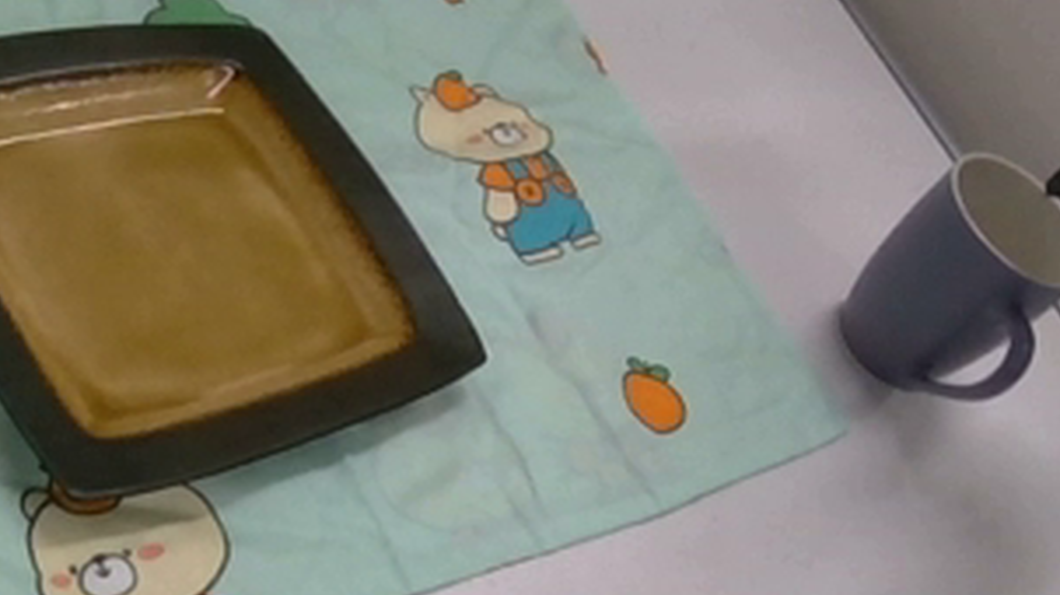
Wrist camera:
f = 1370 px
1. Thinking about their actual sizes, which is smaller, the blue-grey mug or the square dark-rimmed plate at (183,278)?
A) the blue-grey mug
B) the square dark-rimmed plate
A
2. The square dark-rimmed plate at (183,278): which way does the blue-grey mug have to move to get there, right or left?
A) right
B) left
B
